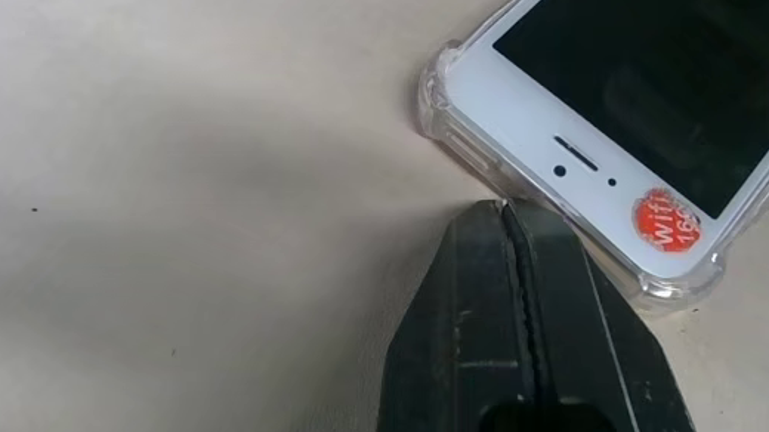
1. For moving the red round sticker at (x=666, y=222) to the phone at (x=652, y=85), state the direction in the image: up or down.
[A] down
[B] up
[B] up
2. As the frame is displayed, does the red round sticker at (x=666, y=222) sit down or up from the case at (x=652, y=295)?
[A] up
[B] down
[A] up
